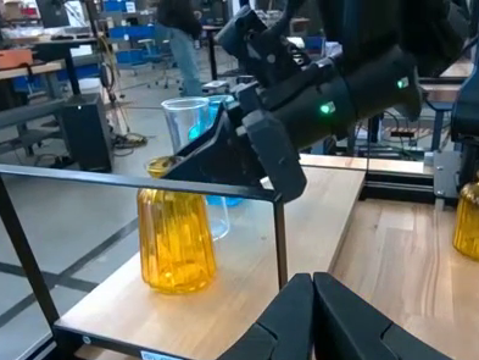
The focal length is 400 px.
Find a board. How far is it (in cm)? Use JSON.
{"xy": [240, 304], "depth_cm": 33.7}
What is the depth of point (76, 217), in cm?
259.7
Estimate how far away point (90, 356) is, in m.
0.338
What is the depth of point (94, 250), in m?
2.221
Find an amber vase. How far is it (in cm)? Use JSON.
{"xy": [177, 238], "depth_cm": 33.8}
